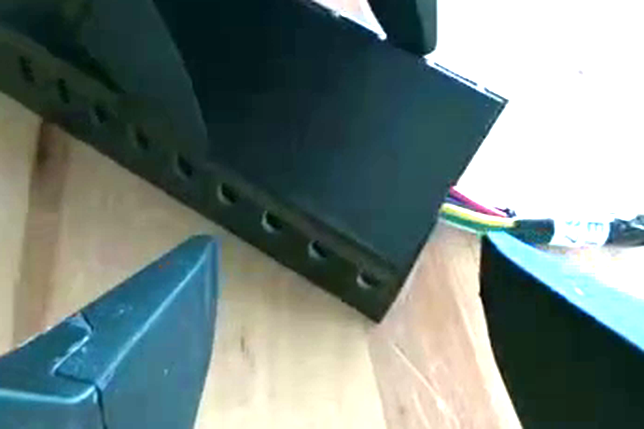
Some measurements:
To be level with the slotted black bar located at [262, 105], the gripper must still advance 4.2 cm.
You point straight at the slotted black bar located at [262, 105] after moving 1.9 cm to the left and 1.8 cm up.
